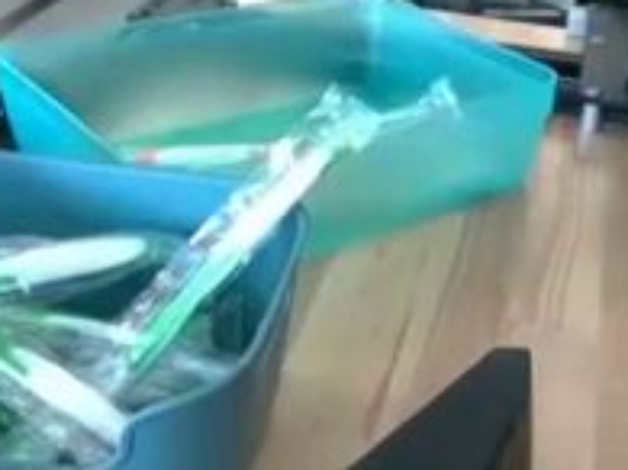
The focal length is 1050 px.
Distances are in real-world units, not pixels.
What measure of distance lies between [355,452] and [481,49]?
1.016 feet

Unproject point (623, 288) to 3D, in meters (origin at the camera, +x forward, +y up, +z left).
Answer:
(0.516, -0.027, -0.158)

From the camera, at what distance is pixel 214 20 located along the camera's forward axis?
0.68m

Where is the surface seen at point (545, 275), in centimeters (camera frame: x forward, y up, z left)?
(52.6, -2.1, -11.9)

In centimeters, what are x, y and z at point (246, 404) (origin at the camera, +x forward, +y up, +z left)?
(35.9, -5.6, 2.0)

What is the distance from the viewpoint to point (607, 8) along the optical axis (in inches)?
33.31

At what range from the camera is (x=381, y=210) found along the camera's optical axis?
56.1cm

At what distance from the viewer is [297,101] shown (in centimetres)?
71.3

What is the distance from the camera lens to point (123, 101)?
64.7 cm

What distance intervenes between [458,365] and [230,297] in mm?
107

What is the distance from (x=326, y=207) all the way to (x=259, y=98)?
0.18 m

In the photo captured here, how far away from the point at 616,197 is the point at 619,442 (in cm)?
22.3

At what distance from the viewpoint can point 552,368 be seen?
1.500ft

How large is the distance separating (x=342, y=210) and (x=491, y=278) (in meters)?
0.08

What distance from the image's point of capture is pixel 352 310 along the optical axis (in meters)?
0.50

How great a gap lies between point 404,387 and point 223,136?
0.26 meters

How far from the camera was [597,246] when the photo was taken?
0.55m

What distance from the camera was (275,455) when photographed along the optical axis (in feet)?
1.36
